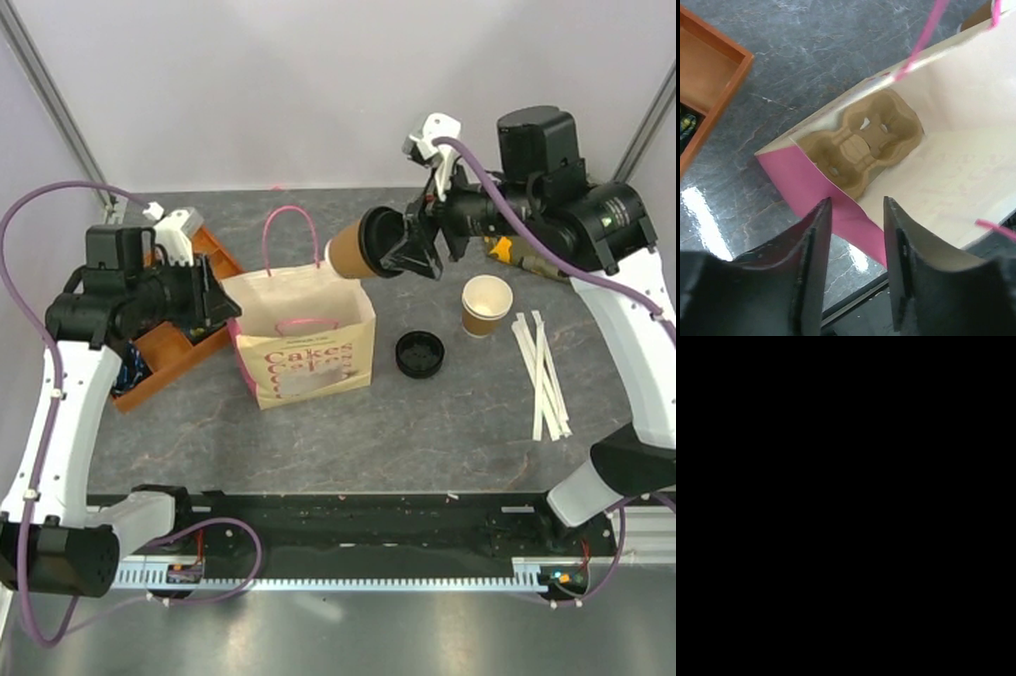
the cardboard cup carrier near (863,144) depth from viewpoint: 0.376 metres
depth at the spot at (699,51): 0.344 metres
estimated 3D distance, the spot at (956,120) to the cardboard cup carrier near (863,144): 0.124 metres
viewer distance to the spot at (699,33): 0.329 metres
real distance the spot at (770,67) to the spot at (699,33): 0.088 metres
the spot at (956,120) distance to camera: 0.331 metres
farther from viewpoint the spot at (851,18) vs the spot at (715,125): the spot at (851,18)
